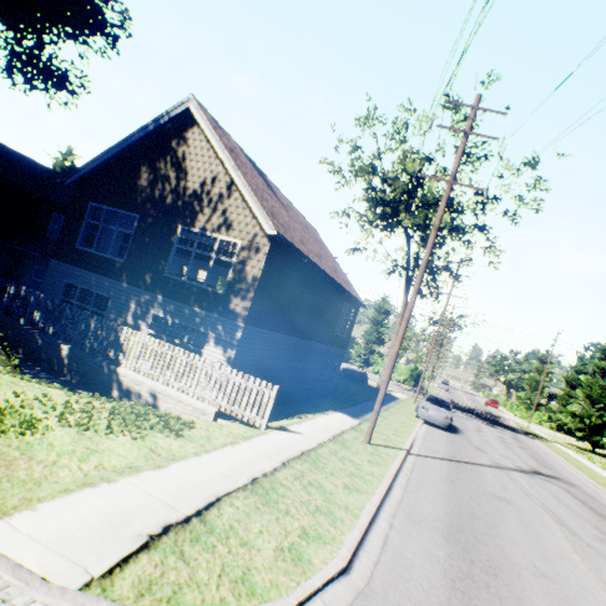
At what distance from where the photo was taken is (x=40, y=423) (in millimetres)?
6882

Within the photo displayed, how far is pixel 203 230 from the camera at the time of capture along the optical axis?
15555 mm

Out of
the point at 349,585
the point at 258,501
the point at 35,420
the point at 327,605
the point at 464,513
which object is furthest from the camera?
the point at 464,513

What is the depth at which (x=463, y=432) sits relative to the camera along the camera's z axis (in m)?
23.8

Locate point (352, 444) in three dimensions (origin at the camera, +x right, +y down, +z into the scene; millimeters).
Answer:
(1517, 4356, 11925)

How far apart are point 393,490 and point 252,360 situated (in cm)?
789

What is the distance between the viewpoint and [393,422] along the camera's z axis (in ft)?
60.9

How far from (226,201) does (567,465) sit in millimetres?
25209

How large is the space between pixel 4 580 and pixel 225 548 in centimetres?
225

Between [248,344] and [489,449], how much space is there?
14.3m

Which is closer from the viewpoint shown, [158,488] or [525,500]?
[158,488]

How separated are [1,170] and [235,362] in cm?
2117

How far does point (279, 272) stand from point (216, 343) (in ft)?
12.1

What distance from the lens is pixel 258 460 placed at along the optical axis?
26.8 feet

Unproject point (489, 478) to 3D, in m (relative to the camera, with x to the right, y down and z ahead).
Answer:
(6.63, 6.25, 13.67)

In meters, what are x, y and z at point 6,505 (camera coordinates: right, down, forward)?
(-3.33, 2.29, 4.42)

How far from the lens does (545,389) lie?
6935cm

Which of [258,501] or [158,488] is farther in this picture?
[258,501]

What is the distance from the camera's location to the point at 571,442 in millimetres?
46343

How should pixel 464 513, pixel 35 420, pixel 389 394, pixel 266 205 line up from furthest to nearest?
pixel 389 394 > pixel 266 205 > pixel 464 513 > pixel 35 420

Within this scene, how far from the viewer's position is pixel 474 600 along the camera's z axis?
555 cm

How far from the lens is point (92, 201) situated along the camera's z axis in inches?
701
